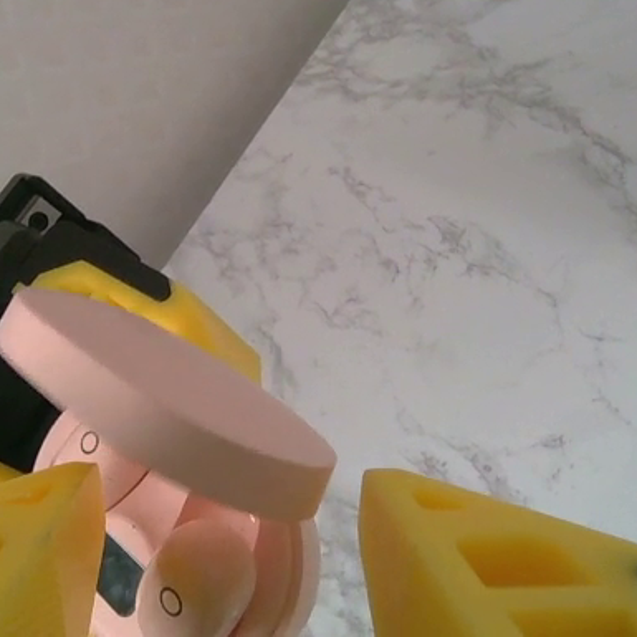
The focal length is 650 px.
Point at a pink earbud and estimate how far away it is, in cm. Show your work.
Pixel: (197, 586)
Edges: (143, 578), (255, 578)
Size in pixels = 255 - 143 = 112 px
True size: about 1.8 cm
Depth = focal length * true size / size in pixels = 650 * 1.8 / 112 = 10.4 cm
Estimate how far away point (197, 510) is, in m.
0.10
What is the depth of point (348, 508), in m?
0.47
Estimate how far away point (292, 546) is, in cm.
9.9
